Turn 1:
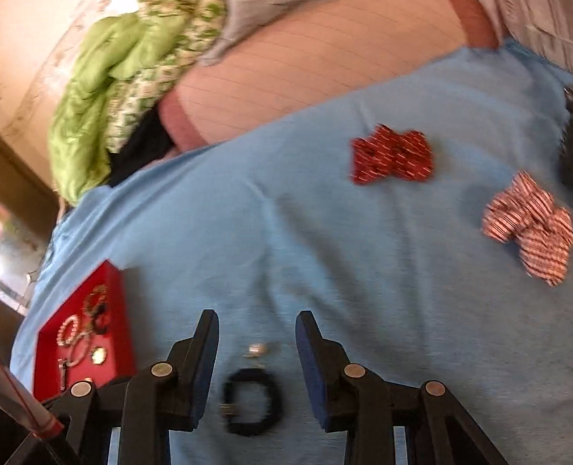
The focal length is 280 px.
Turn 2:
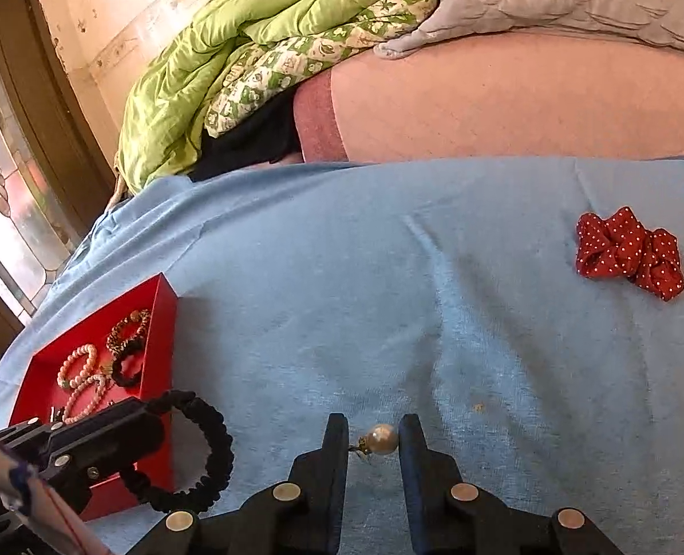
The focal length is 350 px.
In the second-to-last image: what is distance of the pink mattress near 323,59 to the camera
roughly 448 millimetres
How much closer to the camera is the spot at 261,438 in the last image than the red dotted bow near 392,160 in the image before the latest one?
57 millimetres
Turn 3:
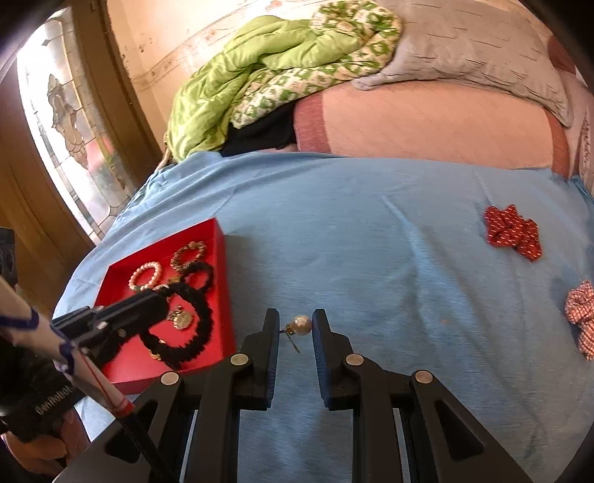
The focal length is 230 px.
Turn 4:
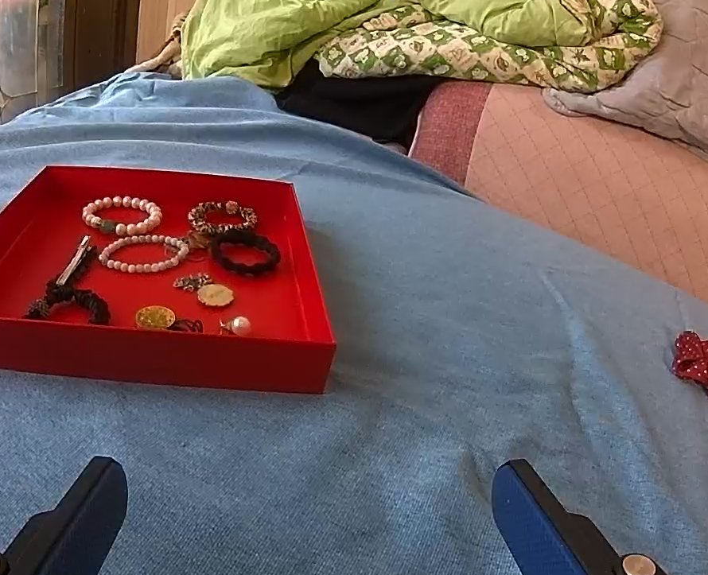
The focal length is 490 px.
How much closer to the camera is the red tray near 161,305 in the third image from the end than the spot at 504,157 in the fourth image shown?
355 millimetres
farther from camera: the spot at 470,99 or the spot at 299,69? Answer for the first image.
the spot at 299,69
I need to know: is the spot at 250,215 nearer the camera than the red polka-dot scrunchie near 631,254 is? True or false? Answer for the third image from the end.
false
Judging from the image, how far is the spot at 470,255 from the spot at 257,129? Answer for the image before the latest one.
roughly 605 millimetres
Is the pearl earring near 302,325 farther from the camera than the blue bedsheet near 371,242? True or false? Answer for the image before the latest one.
false
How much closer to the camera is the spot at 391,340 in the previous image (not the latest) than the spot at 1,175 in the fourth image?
240 millimetres
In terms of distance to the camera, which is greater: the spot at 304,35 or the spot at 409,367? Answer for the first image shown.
the spot at 304,35
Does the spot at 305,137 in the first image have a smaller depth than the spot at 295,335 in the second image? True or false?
false
